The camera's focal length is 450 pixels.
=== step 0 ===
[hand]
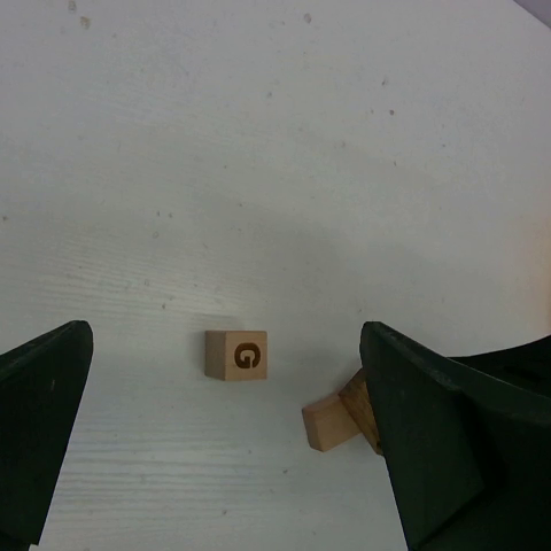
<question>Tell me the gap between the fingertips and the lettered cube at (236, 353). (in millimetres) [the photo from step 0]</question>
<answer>about 125mm</answer>
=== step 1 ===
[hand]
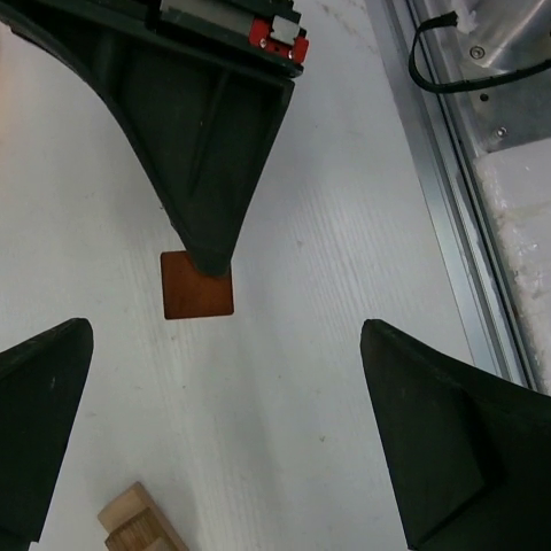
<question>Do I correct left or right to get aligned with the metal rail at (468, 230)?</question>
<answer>right</answer>
